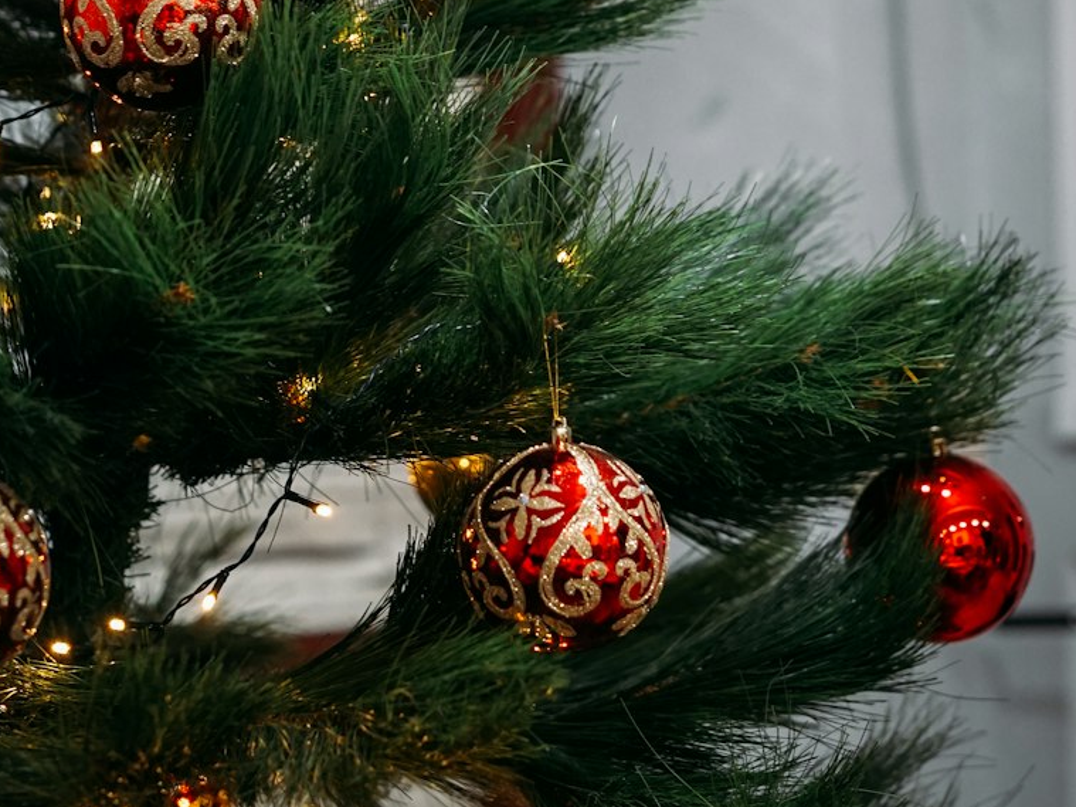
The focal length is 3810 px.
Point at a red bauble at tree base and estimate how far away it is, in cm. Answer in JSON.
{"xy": [564, 543], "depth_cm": 145.0}
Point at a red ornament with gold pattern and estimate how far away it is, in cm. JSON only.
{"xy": [160, 3], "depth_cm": 145.0}
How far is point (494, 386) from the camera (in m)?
1.503
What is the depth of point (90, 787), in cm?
139.3
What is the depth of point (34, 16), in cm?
165.5
